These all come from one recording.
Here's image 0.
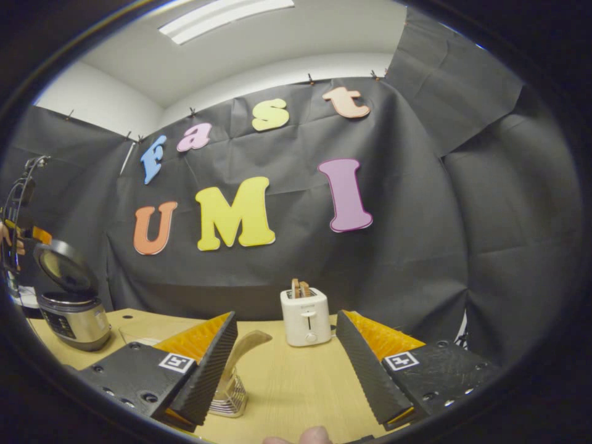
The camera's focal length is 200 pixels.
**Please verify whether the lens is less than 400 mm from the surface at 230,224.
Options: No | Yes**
No

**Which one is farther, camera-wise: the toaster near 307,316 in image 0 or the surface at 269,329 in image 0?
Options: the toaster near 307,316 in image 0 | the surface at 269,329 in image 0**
the surface at 269,329 in image 0

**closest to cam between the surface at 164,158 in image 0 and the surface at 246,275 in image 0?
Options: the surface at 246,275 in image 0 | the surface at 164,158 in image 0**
the surface at 246,275 in image 0

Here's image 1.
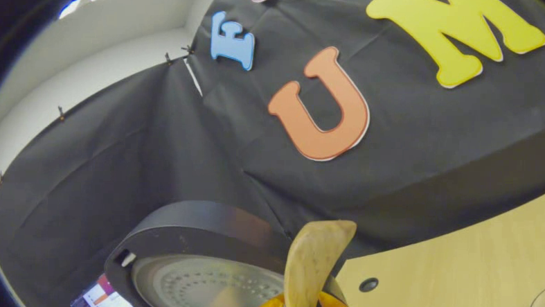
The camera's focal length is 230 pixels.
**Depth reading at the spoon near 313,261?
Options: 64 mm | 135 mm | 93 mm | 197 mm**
93 mm

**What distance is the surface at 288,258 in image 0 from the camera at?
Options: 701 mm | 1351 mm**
701 mm

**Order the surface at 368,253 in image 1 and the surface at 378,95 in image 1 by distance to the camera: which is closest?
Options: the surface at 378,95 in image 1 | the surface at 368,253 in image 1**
the surface at 378,95 in image 1

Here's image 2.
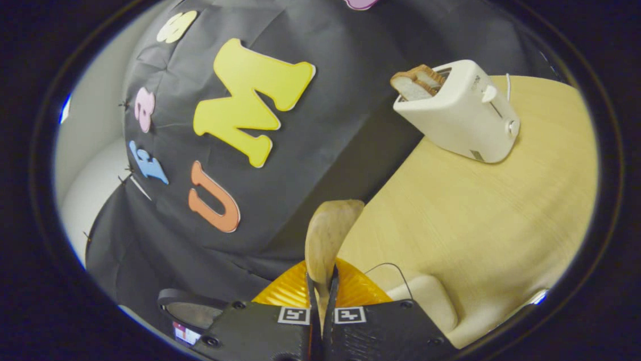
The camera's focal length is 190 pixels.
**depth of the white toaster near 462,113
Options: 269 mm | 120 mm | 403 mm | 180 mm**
180 mm

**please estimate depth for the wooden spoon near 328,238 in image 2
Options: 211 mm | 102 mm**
102 mm

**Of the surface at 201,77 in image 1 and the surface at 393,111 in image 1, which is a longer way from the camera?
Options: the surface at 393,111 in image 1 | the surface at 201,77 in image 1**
the surface at 201,77 in image 1

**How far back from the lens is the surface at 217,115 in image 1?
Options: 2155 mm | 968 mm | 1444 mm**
968 mm

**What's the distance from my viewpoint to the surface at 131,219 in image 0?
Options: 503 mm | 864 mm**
864 mm

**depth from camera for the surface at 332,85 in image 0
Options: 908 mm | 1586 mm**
908 mm

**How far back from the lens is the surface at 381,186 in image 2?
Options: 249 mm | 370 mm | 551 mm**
551 mm

